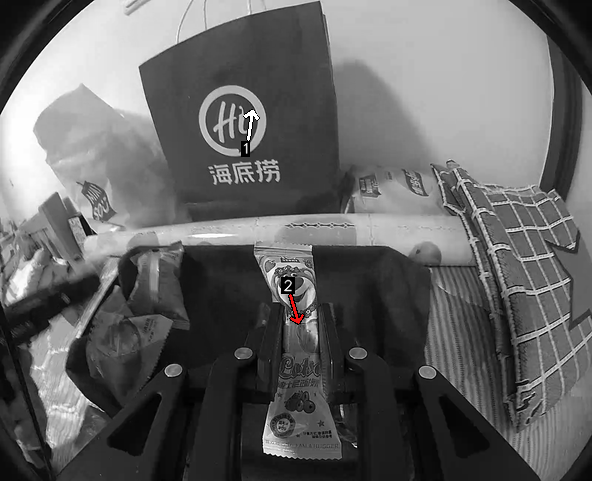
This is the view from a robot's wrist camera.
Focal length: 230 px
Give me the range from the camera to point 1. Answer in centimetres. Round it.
20 centimeters.
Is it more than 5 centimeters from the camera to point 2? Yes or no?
Yes.
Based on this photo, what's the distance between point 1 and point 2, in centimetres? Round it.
20 centimeters.
